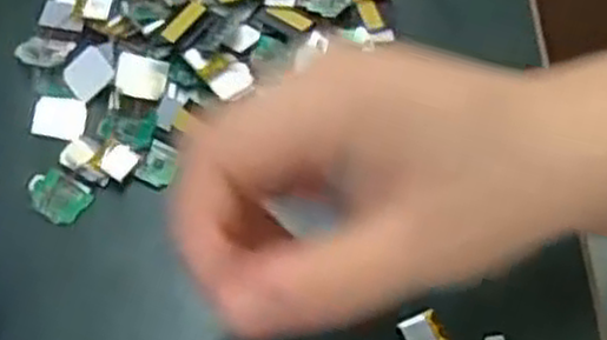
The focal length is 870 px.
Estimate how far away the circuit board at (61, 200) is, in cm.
36.8
